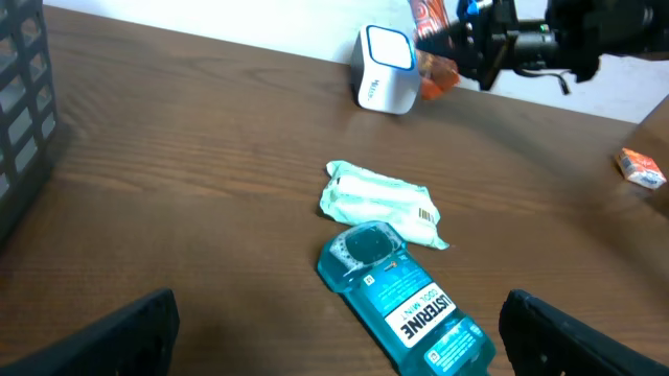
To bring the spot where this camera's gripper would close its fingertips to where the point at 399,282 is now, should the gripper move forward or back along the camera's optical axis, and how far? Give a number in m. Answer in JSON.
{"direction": "forward", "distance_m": 0.155}

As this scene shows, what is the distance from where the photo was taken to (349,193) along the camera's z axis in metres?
0.320

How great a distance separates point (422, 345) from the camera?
22.3cm

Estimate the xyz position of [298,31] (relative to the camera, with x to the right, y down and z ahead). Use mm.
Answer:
(-62, -252, 544)

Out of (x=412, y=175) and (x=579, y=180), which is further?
(x=579, y=180)

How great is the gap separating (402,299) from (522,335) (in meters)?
0.163

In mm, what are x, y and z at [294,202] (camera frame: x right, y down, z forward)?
(-40, 13, 321)

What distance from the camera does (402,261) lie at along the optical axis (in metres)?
0.264

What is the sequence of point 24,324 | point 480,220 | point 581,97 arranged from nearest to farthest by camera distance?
point 24,324
point 480,220
point 581,97

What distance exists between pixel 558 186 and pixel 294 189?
1.323ft

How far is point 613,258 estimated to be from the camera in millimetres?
405

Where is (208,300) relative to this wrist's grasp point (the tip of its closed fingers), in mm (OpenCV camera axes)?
(-87, 42, 135)

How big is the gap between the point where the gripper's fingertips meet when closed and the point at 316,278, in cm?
17.7

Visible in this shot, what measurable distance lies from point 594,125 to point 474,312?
2.286 feet

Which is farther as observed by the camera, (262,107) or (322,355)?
(262,107)

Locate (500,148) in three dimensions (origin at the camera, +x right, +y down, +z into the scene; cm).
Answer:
(25.7, -6.3, 53.2)

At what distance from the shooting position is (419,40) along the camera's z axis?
0.408m

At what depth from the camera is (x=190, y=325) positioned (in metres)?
0.216

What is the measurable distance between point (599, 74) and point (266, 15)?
706mm

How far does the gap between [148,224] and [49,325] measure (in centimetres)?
8.6

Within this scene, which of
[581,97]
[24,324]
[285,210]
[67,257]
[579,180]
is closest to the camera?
[24,324]

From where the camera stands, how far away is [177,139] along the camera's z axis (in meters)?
0.335

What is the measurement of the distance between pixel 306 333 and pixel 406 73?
1.195 ft

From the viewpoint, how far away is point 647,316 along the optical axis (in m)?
0.348

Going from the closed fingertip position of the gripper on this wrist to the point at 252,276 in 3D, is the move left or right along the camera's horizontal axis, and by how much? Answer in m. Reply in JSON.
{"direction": "left", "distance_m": 0.062}

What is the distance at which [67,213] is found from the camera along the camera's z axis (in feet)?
0.808

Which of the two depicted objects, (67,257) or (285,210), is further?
(285,210)
